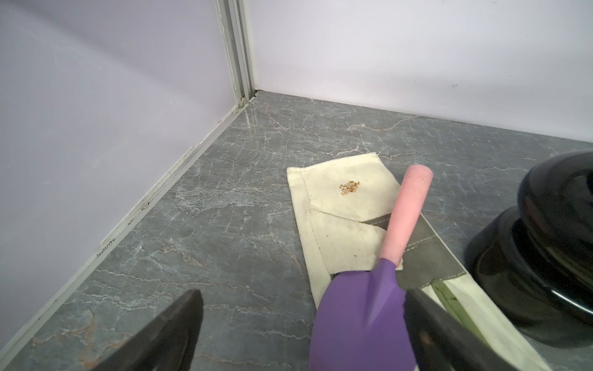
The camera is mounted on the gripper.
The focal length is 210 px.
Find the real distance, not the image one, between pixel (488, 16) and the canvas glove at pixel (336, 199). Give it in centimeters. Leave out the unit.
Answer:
35.4
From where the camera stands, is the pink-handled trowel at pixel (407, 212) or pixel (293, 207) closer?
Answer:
pink-handled trowel at pixel (407, 212)
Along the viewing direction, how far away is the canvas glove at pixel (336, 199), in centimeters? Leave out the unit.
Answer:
23.1
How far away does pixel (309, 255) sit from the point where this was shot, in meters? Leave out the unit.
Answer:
0.193
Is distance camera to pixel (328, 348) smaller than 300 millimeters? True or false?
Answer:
true
